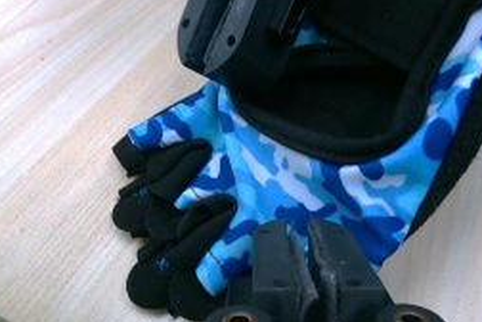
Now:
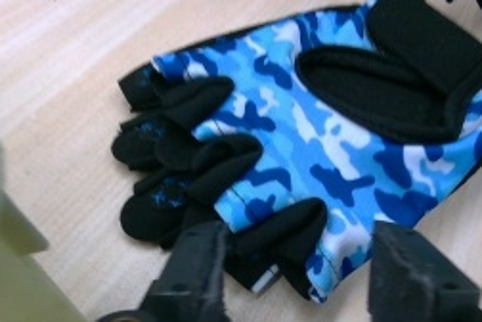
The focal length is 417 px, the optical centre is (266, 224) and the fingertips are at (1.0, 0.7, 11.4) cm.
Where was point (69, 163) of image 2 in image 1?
[61, 217]
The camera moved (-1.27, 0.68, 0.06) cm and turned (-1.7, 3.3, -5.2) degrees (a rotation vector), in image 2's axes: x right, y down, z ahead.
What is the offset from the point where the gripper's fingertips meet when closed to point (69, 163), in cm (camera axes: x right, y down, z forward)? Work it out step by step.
In image 1: (61, 217)
Lens distortion: small
Without the rotation = (61, 217) rotated by (1.7, -3.3, 5.2) degrees = (32, 184)
Shift in x = 32 − 69 = -37 px
Pixels from centre = 32 − 266 = -234 px
Depth = (focal length × move right − pixels from centre × move ahead) / shift = (417 × (-1.27) − (-234) × 0.06) / (-37) = (-529.59 − (-14.04)) / (-37) = -515.55 / (-37) = 13.9 cm
Right of the camera = (x − centre x) × depth / focal length = (69 − 266) × 13.9 / 417 = -6.6 cm
Down from the camera = (y − centre y) × depth / focal length = (163 − 224) × 13.9 / 417 = -2.0 cm
From the fingertips = (right, down, depth) − fingertips = (-6.6, -2.0, 13.9) − (1.0, 0.7, 11.4) = (-7.6, -2.7, 2.5) cm
Between the fingers? no
